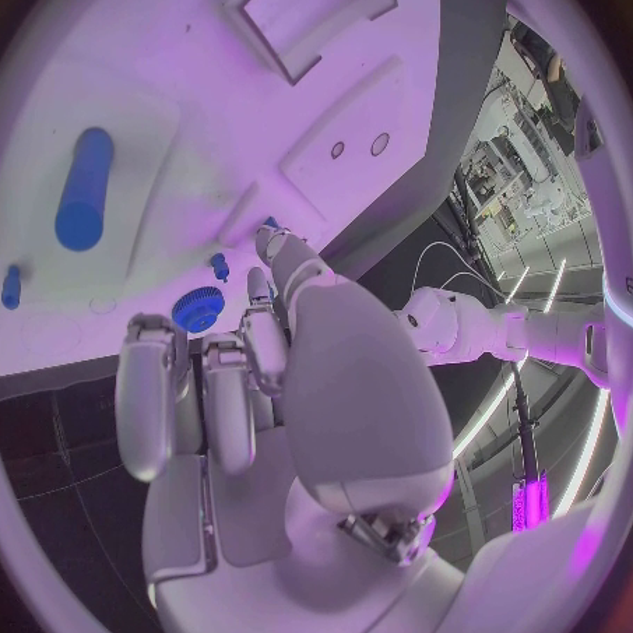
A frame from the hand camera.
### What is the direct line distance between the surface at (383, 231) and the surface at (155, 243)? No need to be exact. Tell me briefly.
0.40 meters

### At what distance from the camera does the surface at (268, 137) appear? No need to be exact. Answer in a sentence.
It's roughly 0.09 meters from the lens.

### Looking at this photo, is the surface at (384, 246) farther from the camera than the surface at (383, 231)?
Yes.

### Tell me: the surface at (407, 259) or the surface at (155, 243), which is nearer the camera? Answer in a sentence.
I'd say the surface at (155, 243).

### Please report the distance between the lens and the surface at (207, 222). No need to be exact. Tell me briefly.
Maybe 0.12 meters.

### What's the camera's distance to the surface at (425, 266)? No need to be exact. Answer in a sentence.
I'd say 0.60 meters.

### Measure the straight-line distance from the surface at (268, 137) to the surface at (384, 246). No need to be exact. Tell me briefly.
About 0.48 meters apart.

